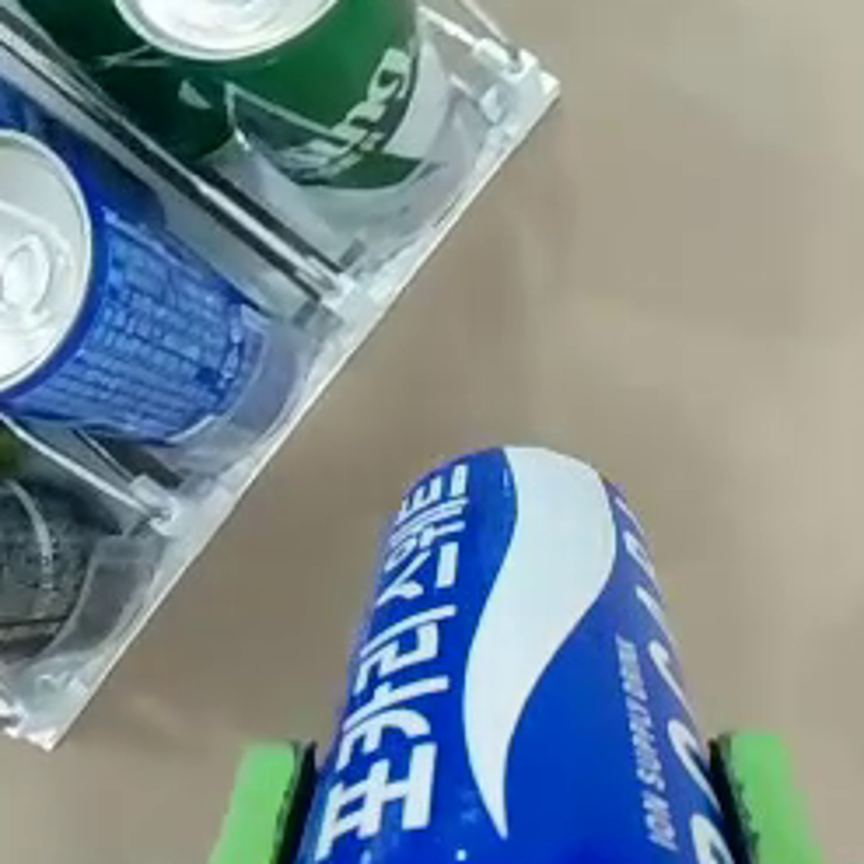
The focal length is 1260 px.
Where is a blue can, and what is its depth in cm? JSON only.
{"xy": [29, 285], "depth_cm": 22.1}
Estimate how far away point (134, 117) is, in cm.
33.1
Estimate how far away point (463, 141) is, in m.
0.34
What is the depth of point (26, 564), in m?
0.28
